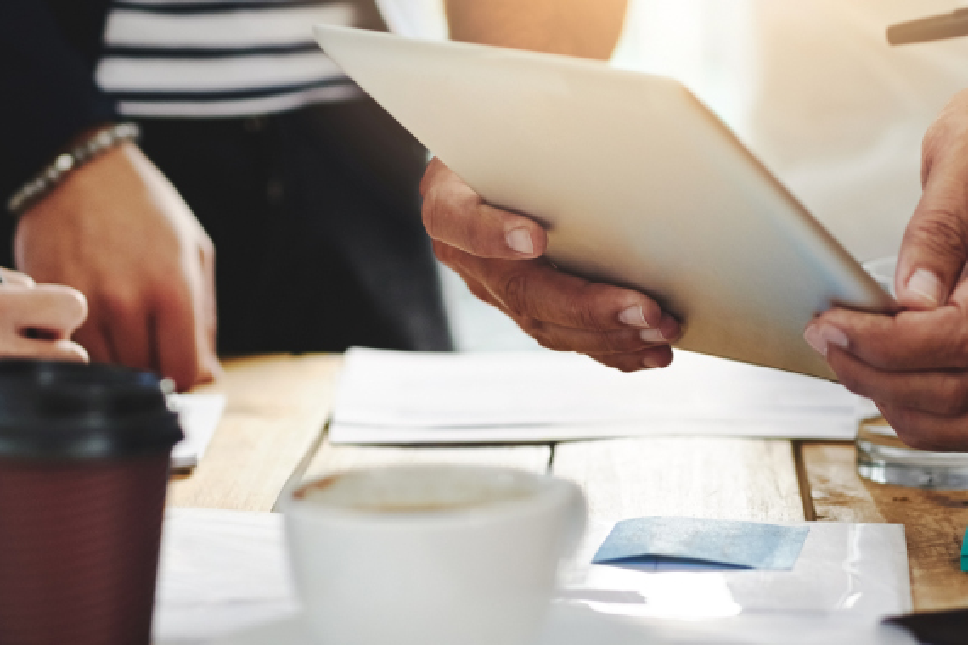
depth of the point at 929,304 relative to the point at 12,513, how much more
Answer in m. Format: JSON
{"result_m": 0.182}
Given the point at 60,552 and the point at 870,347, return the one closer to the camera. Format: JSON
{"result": "point at 60,552"}
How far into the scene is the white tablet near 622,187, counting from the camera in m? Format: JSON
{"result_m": 0.539}
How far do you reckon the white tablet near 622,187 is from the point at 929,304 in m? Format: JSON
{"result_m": 0.122}
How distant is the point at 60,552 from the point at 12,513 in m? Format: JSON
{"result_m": 0.015}
